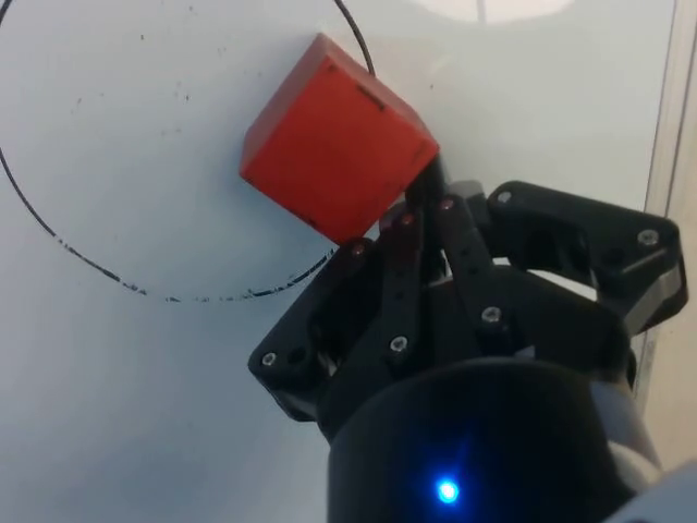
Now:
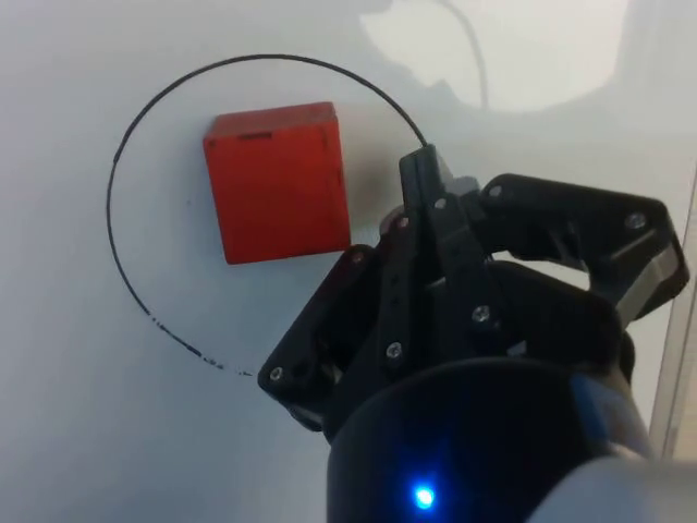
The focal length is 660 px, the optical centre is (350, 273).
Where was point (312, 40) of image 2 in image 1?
out of view
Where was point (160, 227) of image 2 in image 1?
[52, 132]
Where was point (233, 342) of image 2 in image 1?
[154, 264]
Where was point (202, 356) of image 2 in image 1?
[121, 281]
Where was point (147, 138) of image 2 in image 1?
[22, 26]
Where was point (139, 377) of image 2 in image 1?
[54, 307]
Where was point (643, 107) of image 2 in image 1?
out of view
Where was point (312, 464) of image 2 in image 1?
[257, 394]
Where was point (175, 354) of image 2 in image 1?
[90, 280]
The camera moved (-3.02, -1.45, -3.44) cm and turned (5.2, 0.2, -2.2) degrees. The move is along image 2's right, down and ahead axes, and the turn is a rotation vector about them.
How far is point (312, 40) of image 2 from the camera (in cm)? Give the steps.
Same point in image 1: out of view, so can't triangulate
Estimated depth ≈ 27.2 cm
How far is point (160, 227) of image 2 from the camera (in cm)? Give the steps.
Same point in image 1: (52, 132)
Lens distortion: small
Corrected for the turn = (52, 132) rotated by (-5.2, -0.2, 2.2) degrees = (58, 182)
Shift in x = 58 − 160 = -102 px
Pixels from centre = 58 − 350 = -292 px
Depth = (focal length × move right − pixels from centre × move ahead) ÷ shift = (660 × (-3.02) − (-292) × (-3.44)) ÷ (-102) = (-1993.2 − 1004.48) ÷ (-102) = -2997.68 ÷ (-102) = 29.4 cm
